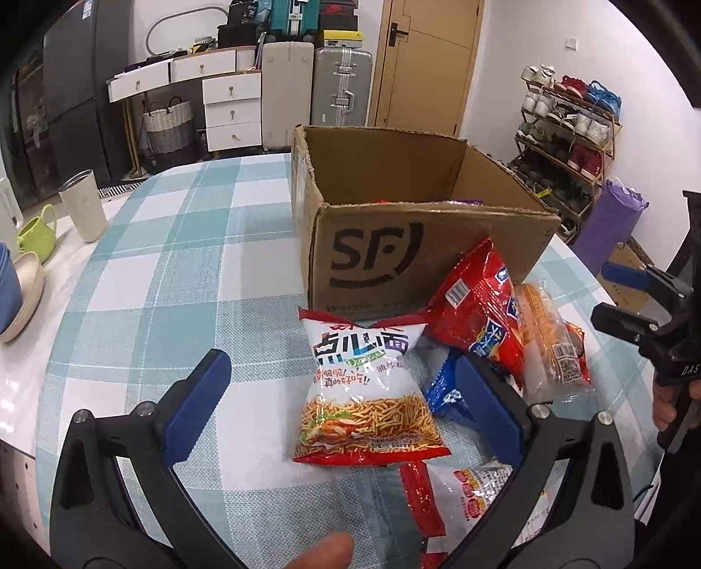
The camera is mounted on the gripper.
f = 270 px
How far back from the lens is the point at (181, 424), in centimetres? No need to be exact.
Roughly 6 cm.
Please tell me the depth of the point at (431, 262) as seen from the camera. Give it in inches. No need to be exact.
I'd estimate 7 in.
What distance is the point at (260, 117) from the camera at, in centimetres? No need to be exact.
It's 138 cm away.
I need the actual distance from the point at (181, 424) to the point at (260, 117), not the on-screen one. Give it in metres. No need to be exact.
Roughly 1.72 m in a straight line.
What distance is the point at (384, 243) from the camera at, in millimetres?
I'd estimate 151 mm.
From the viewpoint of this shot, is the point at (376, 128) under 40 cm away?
yes
